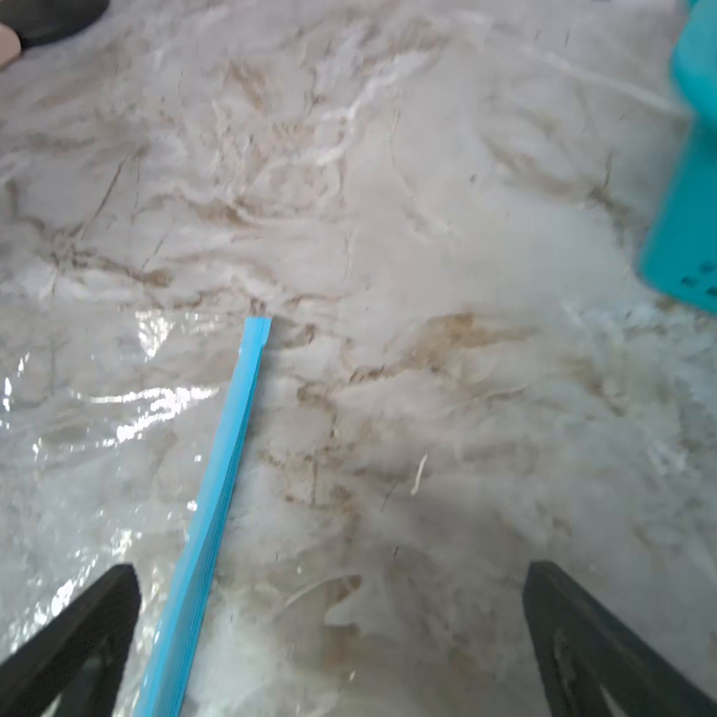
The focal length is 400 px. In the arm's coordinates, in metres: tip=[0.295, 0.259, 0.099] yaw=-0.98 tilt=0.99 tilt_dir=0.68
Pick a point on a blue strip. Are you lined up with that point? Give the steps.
Blue strip: pixel (169, 668)
Where the gripper would land, going straight down: (356, 591)
Error right in the picture ≈ -0.074 m
Error up in the picture ≈ -0.025 m
Picture right, in the arm's axes = (cos(yaw), sin(yaw)) = (cos(-0.98), sin(-0.98)) = (0.557, -0.830)
Picture up, in the arm's axes = (-sin(yaw), cos(yaw)) = (0.830, 0.557)
Move = error right * picture right + error up * picture up = -0.074 * (0.557, -0.830) + (-0.025) * (0.830, 0.557) = (-0.062, 0.047) m
New position = tip + move = (0.295, 0.259) + (-0.062, 0.047) = (0.233, 0.306) m
Distance to move = sqrt((-0.062)^2 + 0.047^2) = 0.078 m
Lined up (within 0.02 m)? 0.078 >= 0.02, so no
